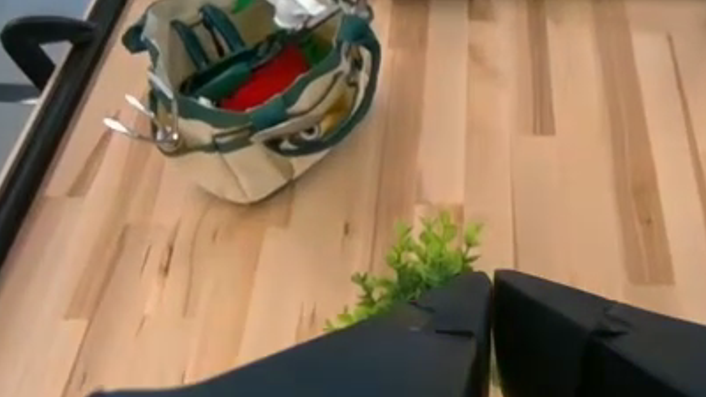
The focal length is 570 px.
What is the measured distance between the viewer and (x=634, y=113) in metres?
0.530

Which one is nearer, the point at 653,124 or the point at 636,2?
the point at 653,124

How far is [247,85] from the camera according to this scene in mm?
476

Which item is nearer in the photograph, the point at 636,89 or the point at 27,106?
the point at 636,89

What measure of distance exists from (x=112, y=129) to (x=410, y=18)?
33.3 centimetres

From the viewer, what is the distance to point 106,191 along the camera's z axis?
1.888 ft

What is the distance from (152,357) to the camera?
18.98 inches

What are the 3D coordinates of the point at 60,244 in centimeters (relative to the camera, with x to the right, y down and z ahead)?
(-25.7, 4.1, 55.2)

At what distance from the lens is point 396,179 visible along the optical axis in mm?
533

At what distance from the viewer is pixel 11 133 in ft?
6.023

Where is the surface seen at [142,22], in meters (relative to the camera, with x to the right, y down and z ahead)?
(-0.166, -0.142, 0.487)

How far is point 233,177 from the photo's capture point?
0.480 meters

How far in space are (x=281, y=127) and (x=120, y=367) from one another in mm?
233

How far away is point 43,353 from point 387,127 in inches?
13.71

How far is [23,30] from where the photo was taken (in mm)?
652

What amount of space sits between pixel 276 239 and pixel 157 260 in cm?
10.4

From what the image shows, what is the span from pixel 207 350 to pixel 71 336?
0.116 metres

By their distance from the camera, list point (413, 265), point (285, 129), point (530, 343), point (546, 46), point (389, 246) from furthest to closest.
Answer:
point (546, 46), point (389, 246), point (285, 129), point (413, 265), point (530, 343)

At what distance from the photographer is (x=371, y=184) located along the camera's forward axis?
1.756ft

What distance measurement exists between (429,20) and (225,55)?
239mm

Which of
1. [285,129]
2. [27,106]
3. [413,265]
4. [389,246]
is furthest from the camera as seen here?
[27,106]

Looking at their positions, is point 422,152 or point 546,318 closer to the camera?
point 546,318

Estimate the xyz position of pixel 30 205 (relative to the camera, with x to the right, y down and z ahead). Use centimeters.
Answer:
(-29.5, 0.7, 57.9)
